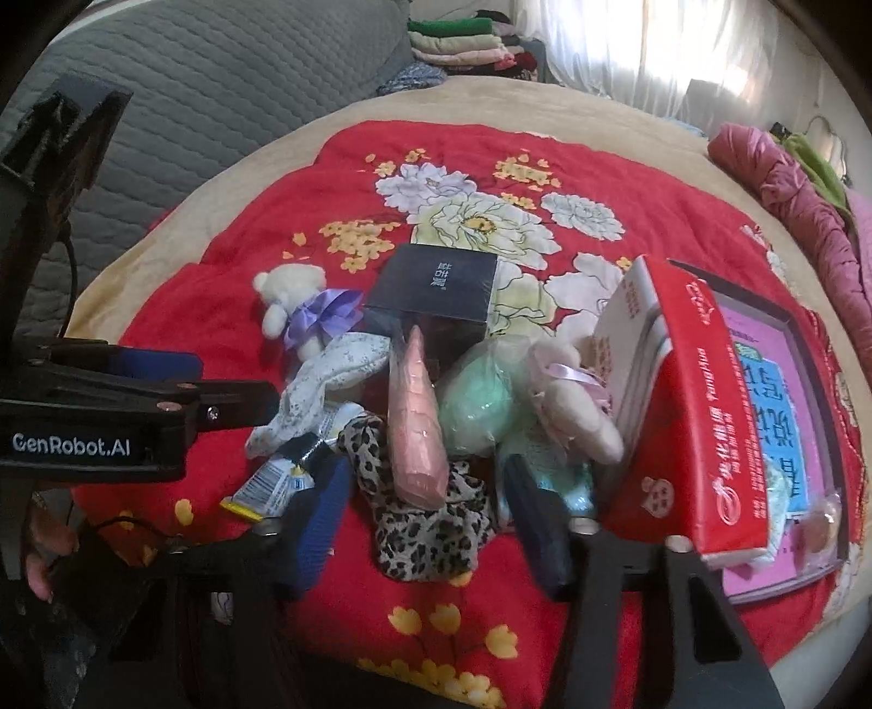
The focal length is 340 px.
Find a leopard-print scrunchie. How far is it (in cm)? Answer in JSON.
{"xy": [425, 540], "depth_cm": 15.0}
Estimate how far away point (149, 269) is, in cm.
32.9
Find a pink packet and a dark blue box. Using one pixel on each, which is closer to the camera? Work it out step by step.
Pink packet: at (417, 415), depth ~ 14.8 cm
Dark blue box: at (436, 289), depth ~ 19.5 cm
Compare the depths: 14.8 < 19.5
Closer to the camera: pink packet
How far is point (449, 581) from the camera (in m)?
0.146
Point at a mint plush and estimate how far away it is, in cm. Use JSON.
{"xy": [480, 398], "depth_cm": 16.3}
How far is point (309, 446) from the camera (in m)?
0.165
